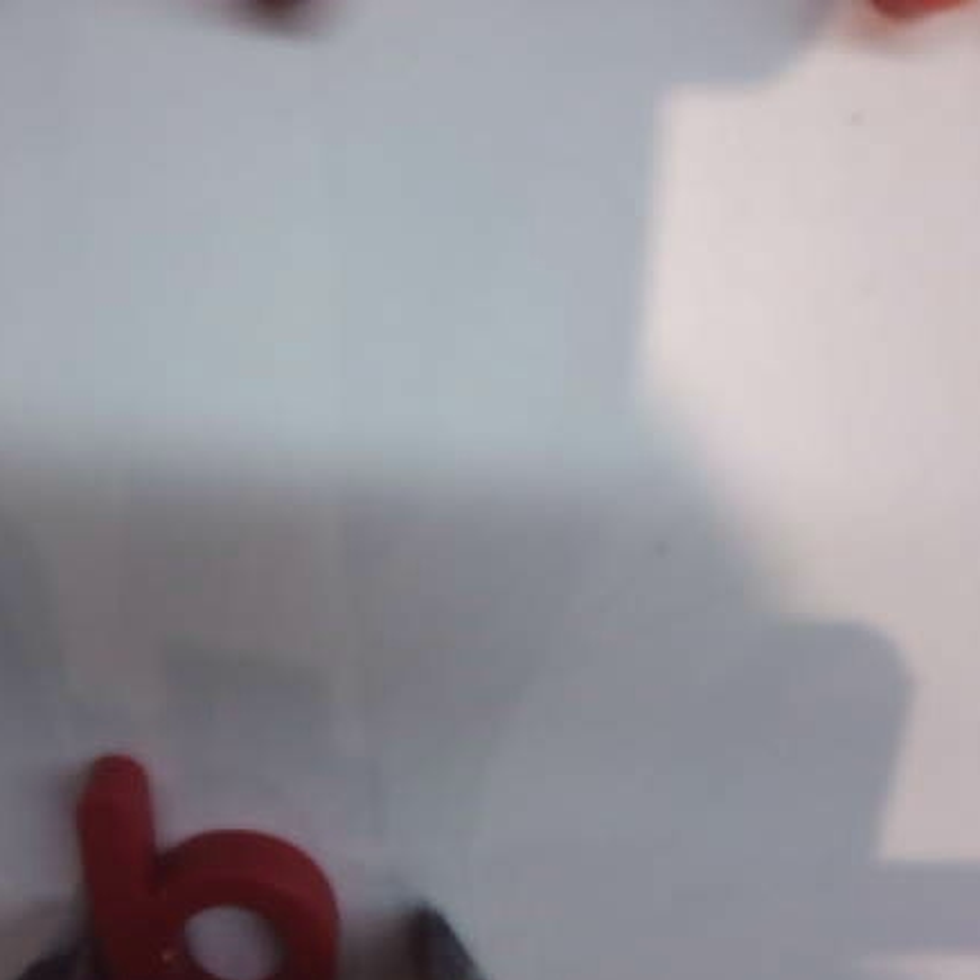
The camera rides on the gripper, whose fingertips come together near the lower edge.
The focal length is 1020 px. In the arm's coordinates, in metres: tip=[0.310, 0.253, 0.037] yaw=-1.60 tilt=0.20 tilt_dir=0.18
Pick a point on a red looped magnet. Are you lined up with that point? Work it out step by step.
Red looped magnet: pixel (199, 927)
Going straight down, the gripper lands at: (264, 936)
Error right in the picture ≈ -0.006 m
Error up in the picture ≈ 0.002 m
Picture right, in the arm's axes = (cos(yaw), sin(yaw)) = (cos(-1.60), sin(-1.60)) = (-0.029, -1.000)
Picture up, in the arm's axes = (-sin(yaw), cos(yaw)) = (1.000, -0.029)
Move = error right × picture right + error up × picture up = -0.006 × (-0.029, -1.000) + 0.002 × (1.000, -0.029) = (0.002, 0.006) m
Target = tip + move = (0.310, 0.253) + (0.002, 0.006) = (0.312, 0.259) m
Distance to move = √(0.002² + 0.006²) = 0.006 m
Lined up (within 0.02 m)? 0.006 < 0.02, so yes
